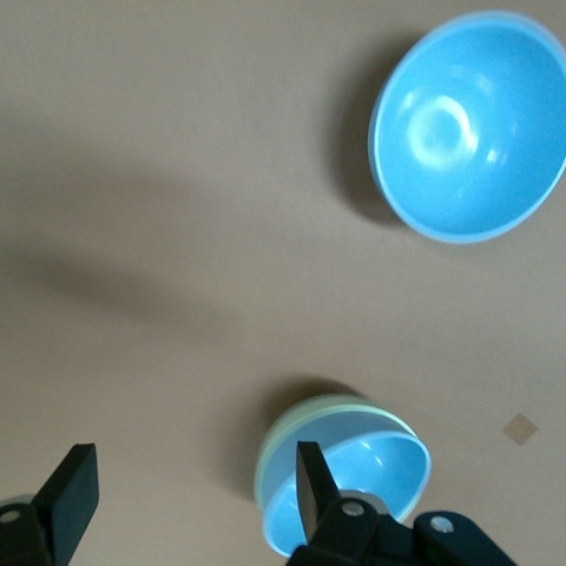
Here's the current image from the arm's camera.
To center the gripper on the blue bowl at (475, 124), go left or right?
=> right
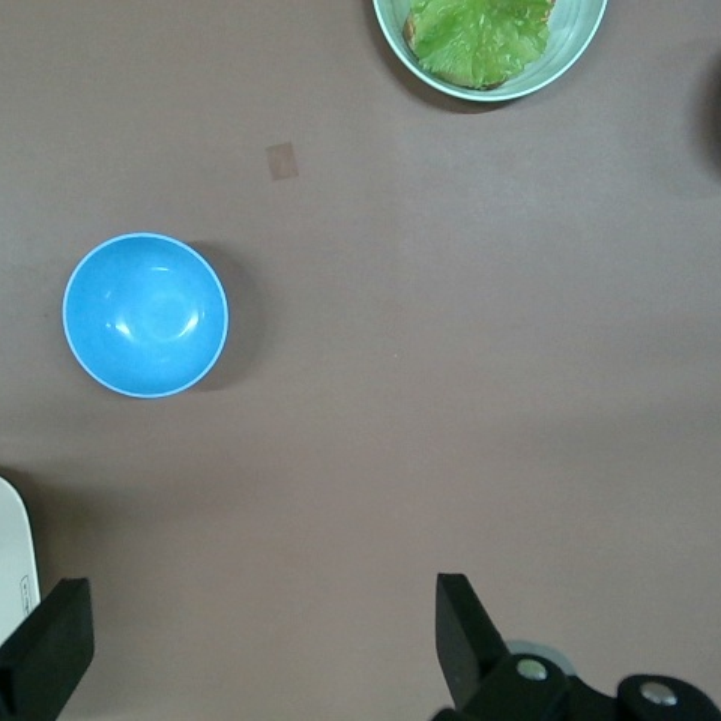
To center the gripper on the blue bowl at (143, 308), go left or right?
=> left
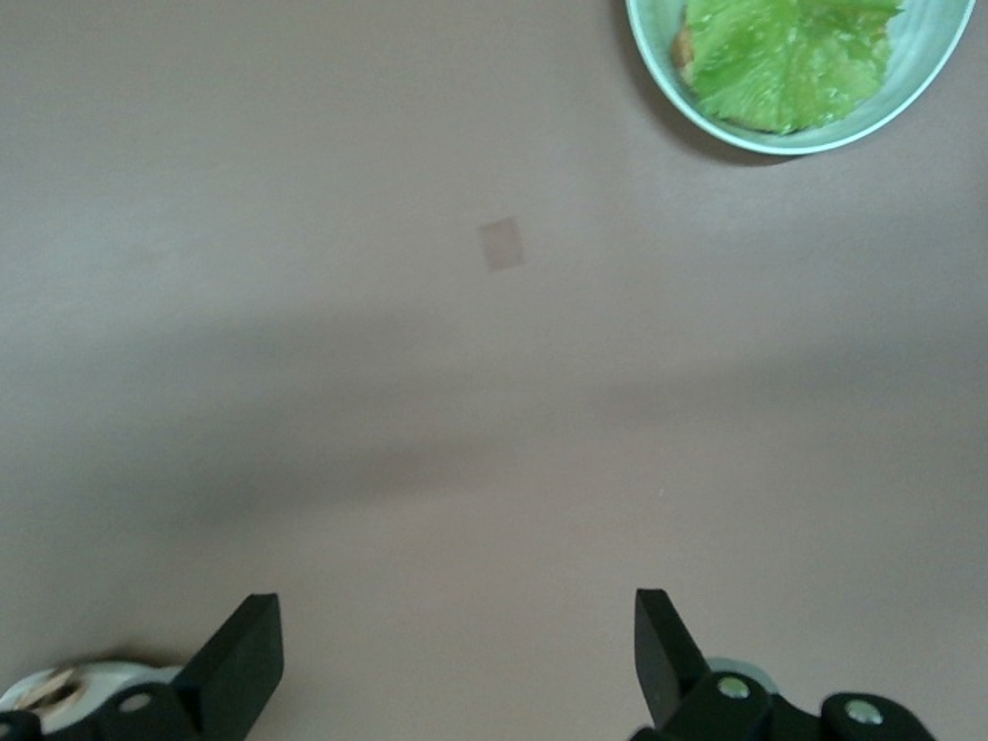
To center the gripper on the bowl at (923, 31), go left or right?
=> right
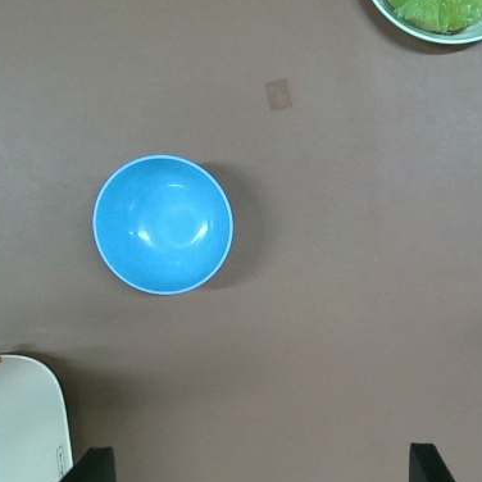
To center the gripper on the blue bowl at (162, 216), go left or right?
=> left
